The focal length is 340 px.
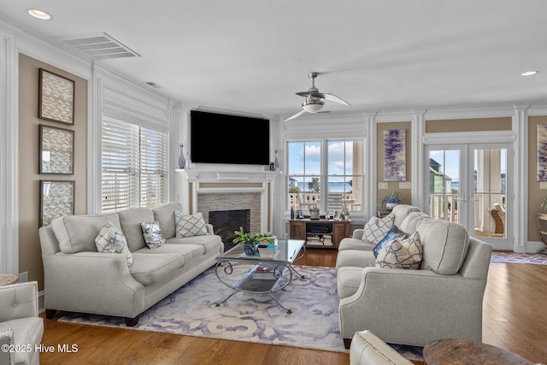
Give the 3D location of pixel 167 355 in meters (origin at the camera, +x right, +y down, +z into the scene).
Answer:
(-0.76, 1.24, 2.42)

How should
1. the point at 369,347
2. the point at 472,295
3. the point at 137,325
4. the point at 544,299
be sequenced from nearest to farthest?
the point at 369,347
the point at 472,295
the point at 137,325
the point at 544,299

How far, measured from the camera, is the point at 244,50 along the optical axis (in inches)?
134

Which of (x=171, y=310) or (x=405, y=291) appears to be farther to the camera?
(x=171, y=310)

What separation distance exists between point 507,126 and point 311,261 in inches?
166

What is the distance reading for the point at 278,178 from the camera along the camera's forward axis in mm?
6891

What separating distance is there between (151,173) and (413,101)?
4.41 metres

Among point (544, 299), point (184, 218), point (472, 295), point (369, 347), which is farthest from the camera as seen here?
point (184, 218)

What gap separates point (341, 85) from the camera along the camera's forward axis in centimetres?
466

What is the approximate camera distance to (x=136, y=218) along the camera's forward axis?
411cm

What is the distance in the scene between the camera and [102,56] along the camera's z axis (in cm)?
365

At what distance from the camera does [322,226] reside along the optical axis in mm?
6422

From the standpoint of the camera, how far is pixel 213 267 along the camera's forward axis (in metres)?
4.74

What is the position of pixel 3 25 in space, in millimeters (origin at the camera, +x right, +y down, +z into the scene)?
(-2266, -1322, 2820)

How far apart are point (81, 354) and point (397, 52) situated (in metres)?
3.86

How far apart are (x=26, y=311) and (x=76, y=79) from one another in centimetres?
257

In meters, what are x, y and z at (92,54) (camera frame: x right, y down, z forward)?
(-1.92, -1.36, 3.57)

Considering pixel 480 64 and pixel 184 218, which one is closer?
pixel 480 64

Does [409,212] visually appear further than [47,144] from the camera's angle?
Yes

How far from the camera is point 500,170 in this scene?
602 cm

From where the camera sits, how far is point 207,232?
16.1ft

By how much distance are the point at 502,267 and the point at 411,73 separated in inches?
122

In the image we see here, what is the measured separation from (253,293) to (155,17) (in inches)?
108
